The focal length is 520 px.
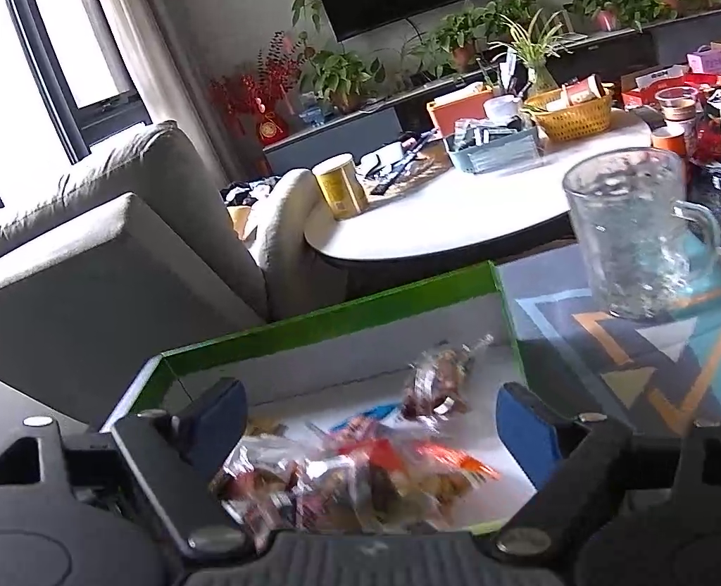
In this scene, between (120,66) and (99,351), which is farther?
(120,66)

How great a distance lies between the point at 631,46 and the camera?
2072mm

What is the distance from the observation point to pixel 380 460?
0.702ft

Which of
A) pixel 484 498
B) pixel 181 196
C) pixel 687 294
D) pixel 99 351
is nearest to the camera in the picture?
pixel 484 498

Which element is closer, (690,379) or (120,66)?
(690,379)

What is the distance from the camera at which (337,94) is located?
2.34 m

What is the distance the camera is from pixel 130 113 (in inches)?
85.41

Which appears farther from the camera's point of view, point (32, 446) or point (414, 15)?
point (414, 15)

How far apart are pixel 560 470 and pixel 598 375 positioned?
10.17 inches

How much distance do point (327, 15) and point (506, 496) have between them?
8.274 feet

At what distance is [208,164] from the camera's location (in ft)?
7.74

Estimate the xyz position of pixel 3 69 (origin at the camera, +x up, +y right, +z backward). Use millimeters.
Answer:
(792, -1316, -1457)

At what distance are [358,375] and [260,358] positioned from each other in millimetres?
75

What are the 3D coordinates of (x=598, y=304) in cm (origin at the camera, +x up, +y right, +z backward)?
(-1.0, 17.2, -35.2)

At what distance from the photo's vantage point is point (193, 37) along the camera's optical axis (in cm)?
238.0

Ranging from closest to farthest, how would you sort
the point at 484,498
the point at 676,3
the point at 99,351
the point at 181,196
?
1. the point at 484,498
2. the point at 181,196
3. the point at 99,351
4. the point at 676,3

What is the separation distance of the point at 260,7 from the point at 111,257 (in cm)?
218.4

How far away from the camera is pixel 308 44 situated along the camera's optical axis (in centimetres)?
237.8

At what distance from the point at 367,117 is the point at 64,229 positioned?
1932mm

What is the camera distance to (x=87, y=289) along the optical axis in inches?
25.77

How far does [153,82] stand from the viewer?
2134 millimetres

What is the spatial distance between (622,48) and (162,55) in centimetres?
219.1

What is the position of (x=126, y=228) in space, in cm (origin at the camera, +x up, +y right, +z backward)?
(7.5, -28.4, -58.8)
